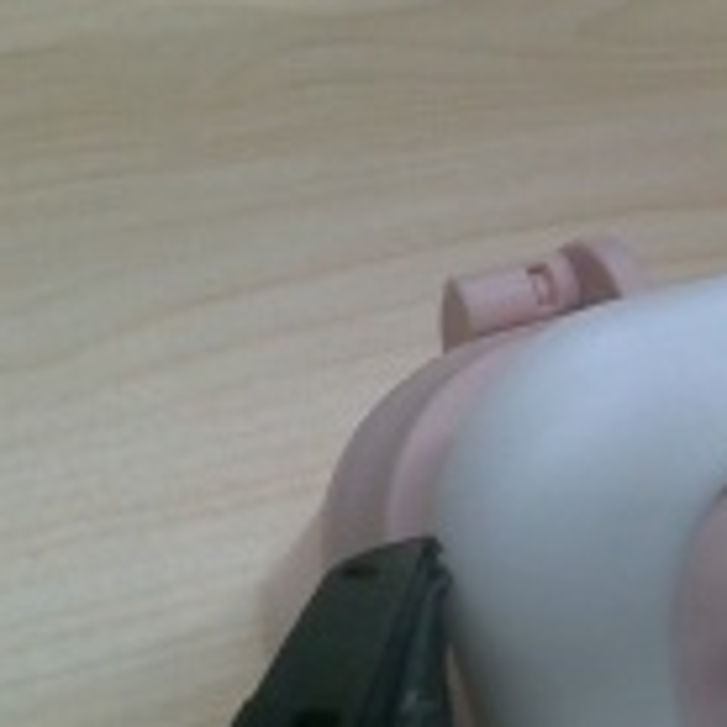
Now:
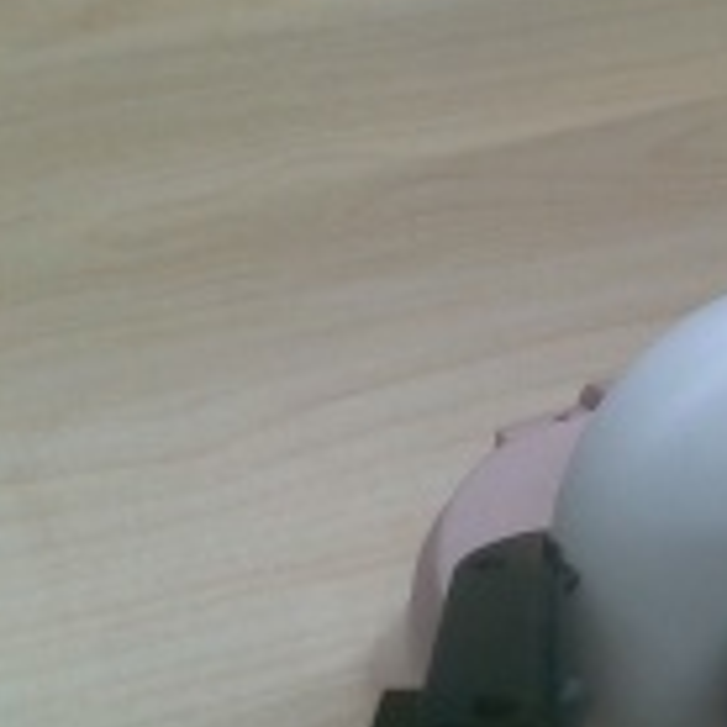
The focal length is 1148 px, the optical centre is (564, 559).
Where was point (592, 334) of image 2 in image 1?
[517, 234]
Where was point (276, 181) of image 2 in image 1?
[133, 32]
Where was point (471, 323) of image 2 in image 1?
[374, 216]
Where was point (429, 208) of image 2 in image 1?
[323, 75]
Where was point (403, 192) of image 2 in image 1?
[291, 54]
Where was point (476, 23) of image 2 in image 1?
out of view
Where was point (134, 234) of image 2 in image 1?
out of view
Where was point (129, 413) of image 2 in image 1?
out of view
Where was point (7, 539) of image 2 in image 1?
out of view
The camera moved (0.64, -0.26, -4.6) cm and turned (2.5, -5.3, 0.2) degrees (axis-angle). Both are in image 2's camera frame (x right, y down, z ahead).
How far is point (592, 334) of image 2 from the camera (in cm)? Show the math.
Same point in image 1: (517, 234)
Lens distortion: small
With the camera's turn undone = (517, 234) rotated by (-2.5, 5.3, -0.2) degrees = (622, 287)
Shift in y = 287 - 334 = -47 px
Pixels from centre = 287 - 559 = -272 px
Depth = (focal length * move down - pixels from centre * move ahead) / shift = (1148 * (-0.26) - (-272) * (-4.6)) / (-47) = (-298.48 - 1251.2) / (-47) = -1549.68 / (-47) = 33.0 cm
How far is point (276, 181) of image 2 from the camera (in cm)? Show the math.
Same point in image 1: (133, 32)
Lens distortion: small
With the camera's turn undone = (133, 32) rotated by (-2.5, 5.3, -0.2) degrees = (255, 107)
Shift in y = 107 - 181 = -74 px
Pixels from centre = 107 - 559 = -452 px
Depth = (focal length * move down - pixels from centre * move ahead) / shift = (1148 * (-0.26) - (-452) * (-4.6)) / (-74) = (-298.48 - 2079.2) / (-74) = -2377.68 / (-74) = 32.1 cm
